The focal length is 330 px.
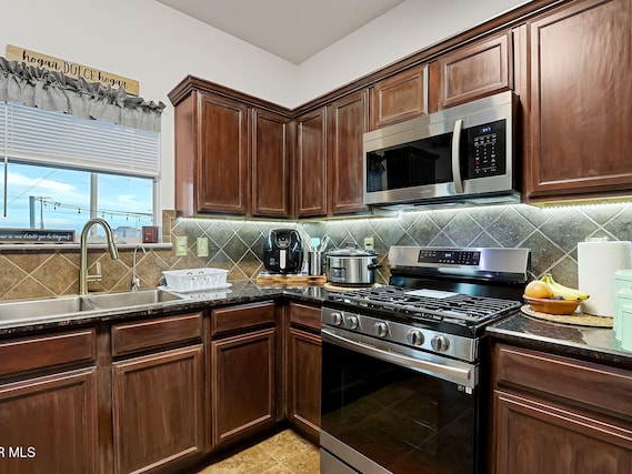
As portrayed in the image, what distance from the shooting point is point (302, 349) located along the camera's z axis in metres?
2.01

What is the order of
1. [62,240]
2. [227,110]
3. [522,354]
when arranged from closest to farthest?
[522,354] → [62,240] → [227,110]

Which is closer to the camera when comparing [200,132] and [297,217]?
[200,132]

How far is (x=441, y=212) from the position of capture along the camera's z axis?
2.13 metres

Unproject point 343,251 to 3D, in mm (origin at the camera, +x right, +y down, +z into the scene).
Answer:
(183, 96, 2228)

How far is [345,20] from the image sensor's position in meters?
2.55

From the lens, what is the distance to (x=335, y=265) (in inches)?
87.3

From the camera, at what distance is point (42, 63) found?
6.19 feet

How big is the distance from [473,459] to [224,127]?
2.26 meters

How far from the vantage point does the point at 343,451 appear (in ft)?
5.49

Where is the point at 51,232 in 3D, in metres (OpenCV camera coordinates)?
(-1.51, -0.03, 1.90)

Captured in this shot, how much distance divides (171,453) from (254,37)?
2.93 metres

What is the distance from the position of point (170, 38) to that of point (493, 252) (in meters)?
2.56

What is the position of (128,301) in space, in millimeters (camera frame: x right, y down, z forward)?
(-1157, 397, 2052)

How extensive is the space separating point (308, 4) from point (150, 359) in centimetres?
245

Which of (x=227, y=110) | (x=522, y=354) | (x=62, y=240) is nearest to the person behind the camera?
(x=522, y=354)

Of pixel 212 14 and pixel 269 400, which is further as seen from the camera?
pixel 212 14

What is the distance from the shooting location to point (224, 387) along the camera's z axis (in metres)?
1.88

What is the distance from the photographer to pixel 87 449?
4.73ft

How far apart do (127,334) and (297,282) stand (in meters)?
1.17

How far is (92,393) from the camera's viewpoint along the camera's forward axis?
4.77 feet

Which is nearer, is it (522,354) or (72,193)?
(522,354)

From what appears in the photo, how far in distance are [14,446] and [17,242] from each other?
103 cm
